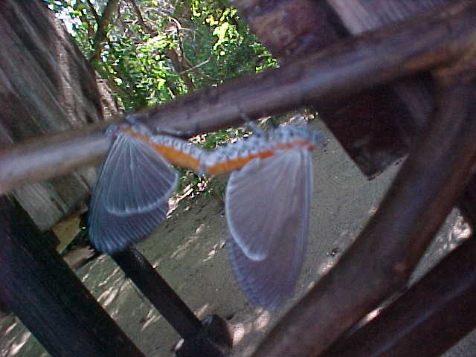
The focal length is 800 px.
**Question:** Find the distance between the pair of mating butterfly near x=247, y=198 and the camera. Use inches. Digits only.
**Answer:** 7.5

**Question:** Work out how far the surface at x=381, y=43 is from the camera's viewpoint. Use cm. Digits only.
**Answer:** 19.6

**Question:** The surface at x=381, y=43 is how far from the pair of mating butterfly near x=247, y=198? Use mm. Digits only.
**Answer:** 51

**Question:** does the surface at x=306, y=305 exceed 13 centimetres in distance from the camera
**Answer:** yes

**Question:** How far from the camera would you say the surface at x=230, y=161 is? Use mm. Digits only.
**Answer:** 185

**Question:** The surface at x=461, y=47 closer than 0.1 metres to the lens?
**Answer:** no

